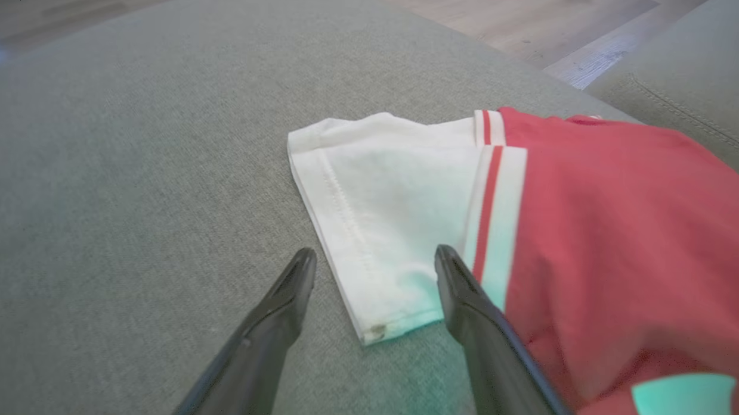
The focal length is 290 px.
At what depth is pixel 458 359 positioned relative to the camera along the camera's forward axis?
110 millimetres

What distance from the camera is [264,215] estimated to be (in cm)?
15.1

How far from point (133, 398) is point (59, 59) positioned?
31.2 centimetres

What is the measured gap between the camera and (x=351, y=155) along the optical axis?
0.163 meters

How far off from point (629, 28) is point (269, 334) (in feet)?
6.092

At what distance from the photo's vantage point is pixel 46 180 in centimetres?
17.2

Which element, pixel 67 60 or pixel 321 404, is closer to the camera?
pixel 321 404

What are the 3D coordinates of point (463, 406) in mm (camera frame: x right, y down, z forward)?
(35, 73, 101)

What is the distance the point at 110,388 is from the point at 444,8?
4.974ft

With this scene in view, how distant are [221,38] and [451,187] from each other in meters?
0.253

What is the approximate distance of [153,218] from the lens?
0.153m

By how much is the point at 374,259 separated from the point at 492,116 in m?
0.121

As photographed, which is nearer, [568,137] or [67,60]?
[568,137]

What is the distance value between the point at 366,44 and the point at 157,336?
261mm

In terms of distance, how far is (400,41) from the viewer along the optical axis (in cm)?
27.5

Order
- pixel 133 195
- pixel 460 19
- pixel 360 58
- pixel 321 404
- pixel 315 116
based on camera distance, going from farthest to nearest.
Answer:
pixel 460 19
pixel 360 58
pixel 315 116
pixel 133 195
pixel 321 404

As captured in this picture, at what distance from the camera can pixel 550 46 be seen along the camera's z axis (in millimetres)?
1116

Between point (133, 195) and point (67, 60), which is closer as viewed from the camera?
point (133, 195)

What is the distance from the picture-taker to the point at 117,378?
11.1cm

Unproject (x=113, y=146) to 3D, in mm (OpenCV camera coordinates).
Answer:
(-161, -39, 184)

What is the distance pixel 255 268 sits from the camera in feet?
0.442

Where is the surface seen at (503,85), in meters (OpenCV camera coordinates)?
(0.105, -0.096, 0.237)

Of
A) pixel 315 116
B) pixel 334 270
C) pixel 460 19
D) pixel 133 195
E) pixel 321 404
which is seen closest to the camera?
pixel 321 404
